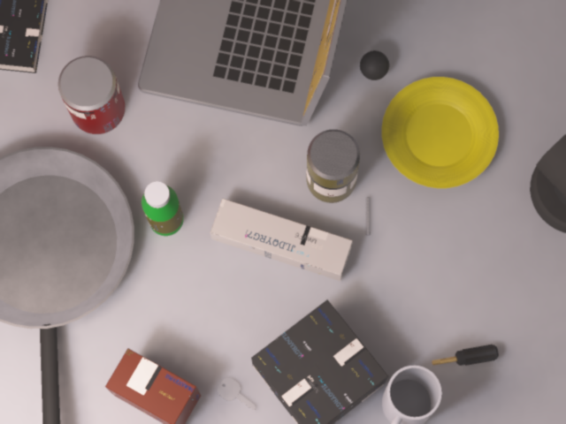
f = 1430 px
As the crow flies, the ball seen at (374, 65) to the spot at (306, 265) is 1 foot.
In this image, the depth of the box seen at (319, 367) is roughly 6 feet.
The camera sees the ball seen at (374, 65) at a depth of 6 feet.
